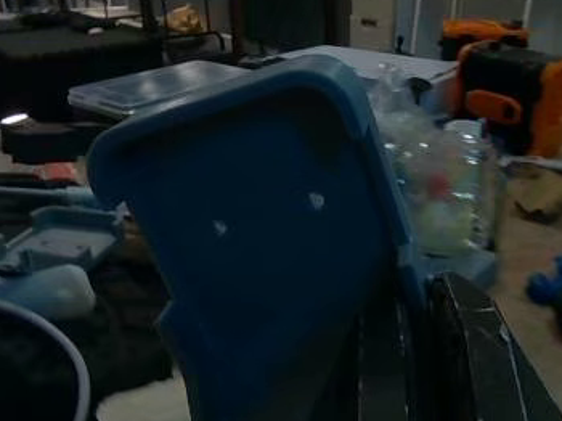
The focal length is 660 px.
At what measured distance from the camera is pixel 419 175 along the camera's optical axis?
35.8cm

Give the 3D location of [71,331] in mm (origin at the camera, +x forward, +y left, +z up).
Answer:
(285, 85, -50)

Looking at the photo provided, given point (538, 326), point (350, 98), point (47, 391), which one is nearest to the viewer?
point (350, 98)

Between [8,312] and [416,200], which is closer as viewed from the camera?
[8,312]

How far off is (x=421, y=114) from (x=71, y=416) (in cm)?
25.8

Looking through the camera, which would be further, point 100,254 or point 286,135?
point 100,254

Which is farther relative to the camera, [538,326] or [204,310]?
[538,326]

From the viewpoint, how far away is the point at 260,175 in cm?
11.3

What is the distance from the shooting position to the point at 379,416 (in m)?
0.073

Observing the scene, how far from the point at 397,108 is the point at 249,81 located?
300mm

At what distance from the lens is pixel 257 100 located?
0.108 m

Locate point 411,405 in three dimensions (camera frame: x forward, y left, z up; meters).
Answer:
(0.078, -0.016, -0.024)

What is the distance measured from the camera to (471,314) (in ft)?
0.296

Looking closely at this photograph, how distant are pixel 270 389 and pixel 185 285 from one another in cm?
2.4

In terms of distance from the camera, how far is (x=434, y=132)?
1.265 ft

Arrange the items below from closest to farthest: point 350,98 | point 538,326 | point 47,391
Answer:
point 350,98, point 47,391, point 538,326

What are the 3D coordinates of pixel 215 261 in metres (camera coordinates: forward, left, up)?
(0.119, 0.011, -0.009)

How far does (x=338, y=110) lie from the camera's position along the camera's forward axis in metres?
0.104

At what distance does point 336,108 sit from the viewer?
0.105 meters

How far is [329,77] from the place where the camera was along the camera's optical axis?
10.3 cm

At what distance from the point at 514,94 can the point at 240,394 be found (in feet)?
1.521

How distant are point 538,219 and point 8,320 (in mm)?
323
